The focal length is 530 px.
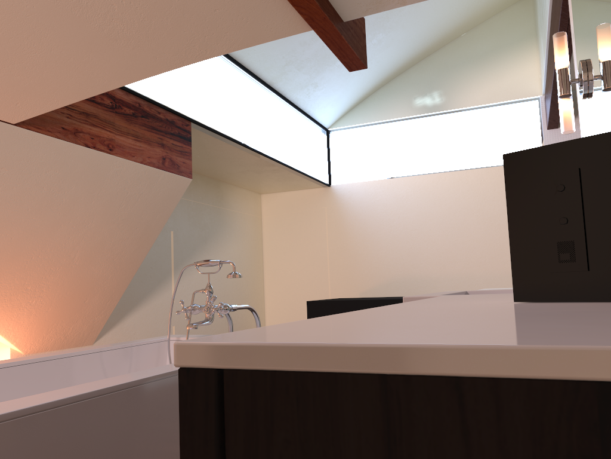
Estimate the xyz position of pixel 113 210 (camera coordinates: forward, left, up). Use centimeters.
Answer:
(281, 102, 22)

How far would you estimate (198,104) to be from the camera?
3.41 meters

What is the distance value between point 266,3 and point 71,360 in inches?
64.3

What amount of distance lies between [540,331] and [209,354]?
15 centimetres

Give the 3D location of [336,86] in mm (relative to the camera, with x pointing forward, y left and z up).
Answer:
(4900, -285, 1515)

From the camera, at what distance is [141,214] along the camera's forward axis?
9.88 feet

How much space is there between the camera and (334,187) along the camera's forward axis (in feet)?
17.8

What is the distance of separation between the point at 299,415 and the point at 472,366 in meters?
0.07

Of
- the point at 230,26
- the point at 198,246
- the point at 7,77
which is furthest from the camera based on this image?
the point at 198,246

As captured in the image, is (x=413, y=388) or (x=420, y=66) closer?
(x=413, y=388)

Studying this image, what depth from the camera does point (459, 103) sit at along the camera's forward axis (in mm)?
5030

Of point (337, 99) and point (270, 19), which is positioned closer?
point (270, 19)

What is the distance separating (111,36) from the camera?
6.46ft

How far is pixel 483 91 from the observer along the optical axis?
4.96 metres

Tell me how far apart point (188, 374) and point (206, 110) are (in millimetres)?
3447

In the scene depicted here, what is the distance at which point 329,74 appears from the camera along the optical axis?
4.66 metres

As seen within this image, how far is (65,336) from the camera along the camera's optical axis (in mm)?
3149

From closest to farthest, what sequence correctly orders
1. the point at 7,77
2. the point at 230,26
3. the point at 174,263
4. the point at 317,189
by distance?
the point at 7,77 → the point at 230,26 → the point at 174,263 → the point at 317,189

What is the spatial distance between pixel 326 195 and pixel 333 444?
5297 mm

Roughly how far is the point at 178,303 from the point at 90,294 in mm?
1224

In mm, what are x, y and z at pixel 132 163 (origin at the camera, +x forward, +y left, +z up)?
(2723, 893, 448)

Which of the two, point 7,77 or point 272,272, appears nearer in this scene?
point 7,77

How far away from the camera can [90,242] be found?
2.83m
